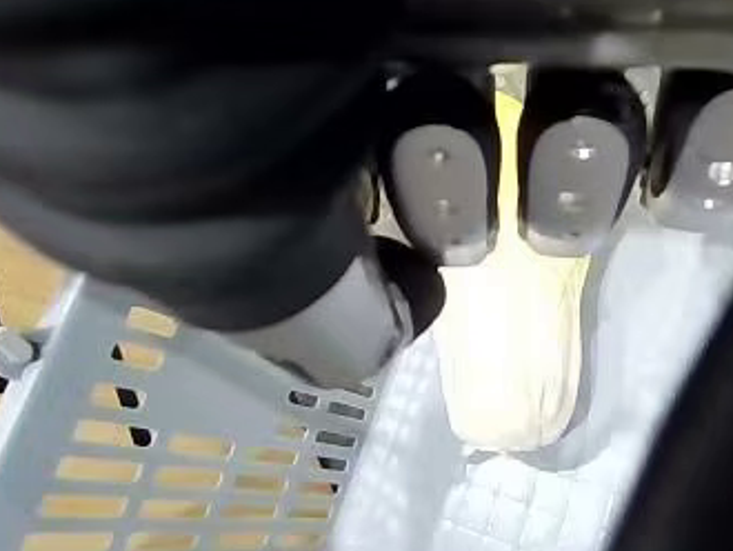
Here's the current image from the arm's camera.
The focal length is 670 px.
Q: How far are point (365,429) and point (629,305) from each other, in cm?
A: distance from point (365,429) to point (629,305) is roughly 14.1 cm
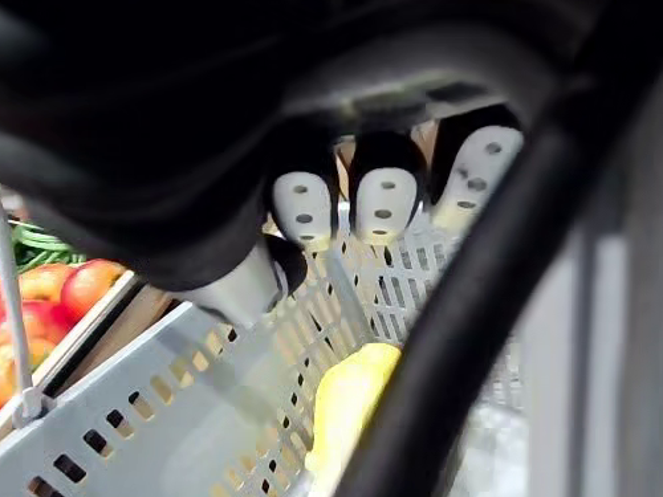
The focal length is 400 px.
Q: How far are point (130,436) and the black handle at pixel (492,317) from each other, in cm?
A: distance from point (130,436) to the black handle at pixel (492,317) is roughly 22.7 cm
